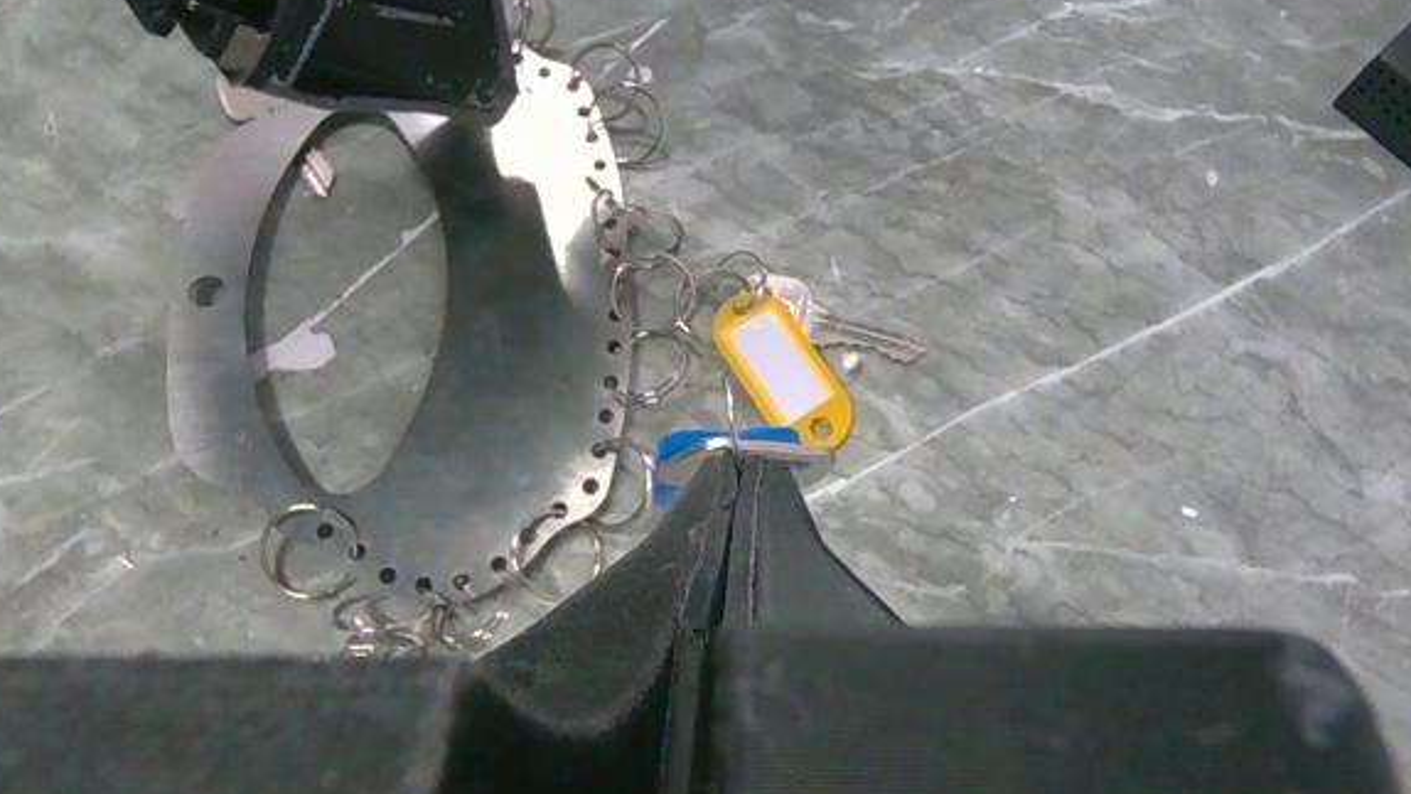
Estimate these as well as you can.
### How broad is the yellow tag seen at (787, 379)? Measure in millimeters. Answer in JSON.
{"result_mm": 22}

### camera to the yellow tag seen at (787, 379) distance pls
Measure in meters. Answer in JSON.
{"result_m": 0.286}

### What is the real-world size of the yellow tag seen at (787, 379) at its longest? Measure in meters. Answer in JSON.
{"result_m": 0.049}

